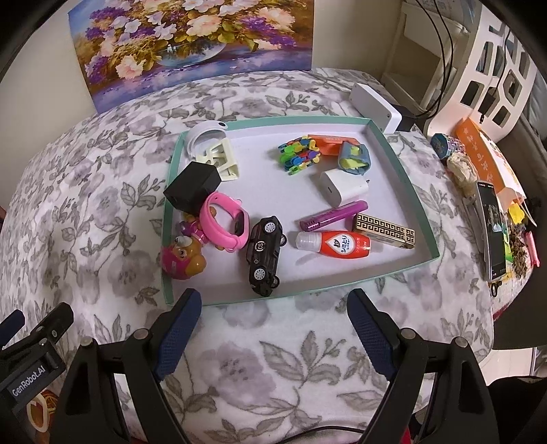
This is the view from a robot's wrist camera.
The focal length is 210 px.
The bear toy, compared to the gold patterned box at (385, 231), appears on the left side in the image.
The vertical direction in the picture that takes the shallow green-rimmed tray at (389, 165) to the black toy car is down.
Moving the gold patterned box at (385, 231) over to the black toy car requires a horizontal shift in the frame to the left.
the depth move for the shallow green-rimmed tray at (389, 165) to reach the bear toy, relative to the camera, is closer
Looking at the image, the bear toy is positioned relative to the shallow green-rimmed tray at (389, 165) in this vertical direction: down.
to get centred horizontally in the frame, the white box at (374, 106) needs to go left.
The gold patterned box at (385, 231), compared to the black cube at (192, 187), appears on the right side in the image.
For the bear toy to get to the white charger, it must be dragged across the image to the right.
